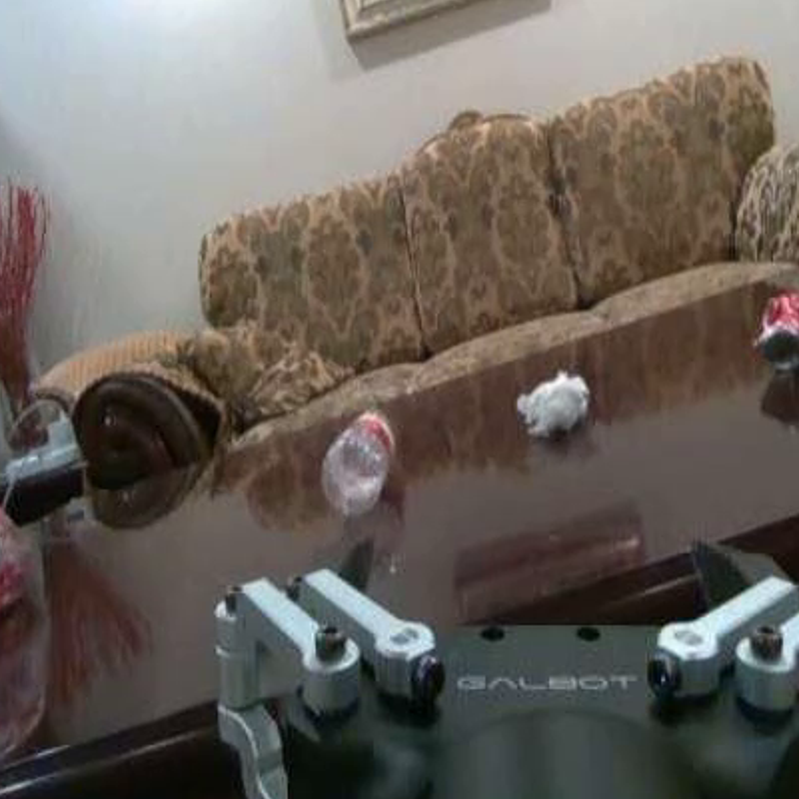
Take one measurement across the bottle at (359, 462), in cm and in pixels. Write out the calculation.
Real size ≈ 6.2 cm
Opposite edges: (329, 451), (387, 473)
Size in pixels = √((387 − 329)² + (473 − 451)²) = 62 px
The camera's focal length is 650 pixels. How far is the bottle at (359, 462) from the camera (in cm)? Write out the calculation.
Depth = focal length × real size ÷ size in pixels = 650 × 6.2 ÷ 62 = 65.0 cm
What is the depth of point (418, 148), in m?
2.478
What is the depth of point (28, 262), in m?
2.414
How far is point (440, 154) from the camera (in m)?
2.222
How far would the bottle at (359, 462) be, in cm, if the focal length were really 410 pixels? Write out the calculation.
Depth = focal length × real size ÷ size in pixels = 410 × 6.2 ÷ 62 = 41.0 cm
